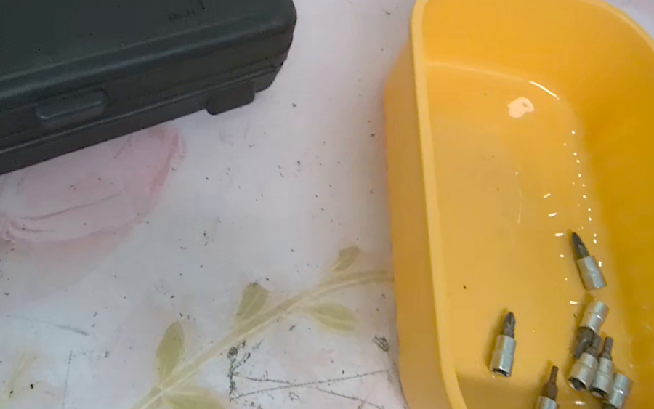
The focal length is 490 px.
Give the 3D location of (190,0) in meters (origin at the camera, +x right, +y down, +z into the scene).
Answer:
(-0.063, -0.087, 0.217)

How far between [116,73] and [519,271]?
238 millimetres

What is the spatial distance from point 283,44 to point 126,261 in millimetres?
127

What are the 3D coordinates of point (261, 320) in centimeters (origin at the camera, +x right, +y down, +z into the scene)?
(-3.4, 5.4, 24.3)

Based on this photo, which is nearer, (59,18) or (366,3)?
(59,18)

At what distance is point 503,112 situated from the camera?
335 millimetres

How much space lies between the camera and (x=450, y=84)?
12.91 inches

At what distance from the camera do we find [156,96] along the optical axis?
0.22 metres

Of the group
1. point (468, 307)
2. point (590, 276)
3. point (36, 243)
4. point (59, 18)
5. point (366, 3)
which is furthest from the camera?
point (366, 3)

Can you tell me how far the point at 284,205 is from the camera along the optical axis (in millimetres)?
267

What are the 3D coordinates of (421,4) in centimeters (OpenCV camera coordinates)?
(4.7, -9.6, 25.7)

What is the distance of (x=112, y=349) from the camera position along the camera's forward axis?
8.50 inches

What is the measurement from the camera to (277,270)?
254 millimetres

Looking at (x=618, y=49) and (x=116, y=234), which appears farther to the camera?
(x=618, y=49)

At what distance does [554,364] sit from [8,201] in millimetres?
296

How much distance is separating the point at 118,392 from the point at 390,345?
0.443 feet

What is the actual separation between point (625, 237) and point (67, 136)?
312 millimetres

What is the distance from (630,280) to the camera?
0.30 meters

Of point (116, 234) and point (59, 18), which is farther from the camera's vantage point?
point (116, 234)

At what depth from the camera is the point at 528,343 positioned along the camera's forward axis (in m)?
0.28

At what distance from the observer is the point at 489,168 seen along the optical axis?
315 millimetres

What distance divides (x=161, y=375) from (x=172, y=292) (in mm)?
36

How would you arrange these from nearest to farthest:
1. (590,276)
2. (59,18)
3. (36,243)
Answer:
(59,18), (36,243), (590,276)
